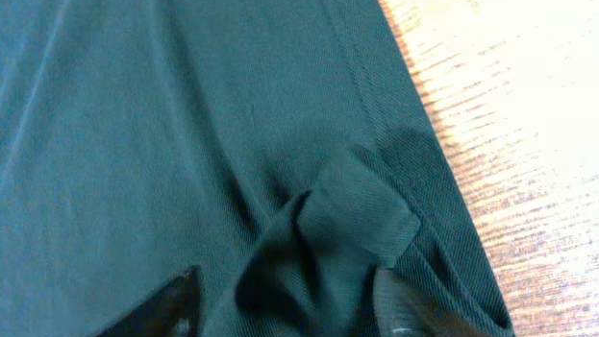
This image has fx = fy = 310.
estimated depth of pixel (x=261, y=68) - 5.3 inches
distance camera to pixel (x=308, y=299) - 5.2 inches
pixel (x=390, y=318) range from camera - 3.3 inches
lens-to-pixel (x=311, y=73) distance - 5.0 inches
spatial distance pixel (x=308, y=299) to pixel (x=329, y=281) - 0.5 inches
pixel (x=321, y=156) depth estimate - 5.1 inches
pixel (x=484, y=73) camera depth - 4.2 inches
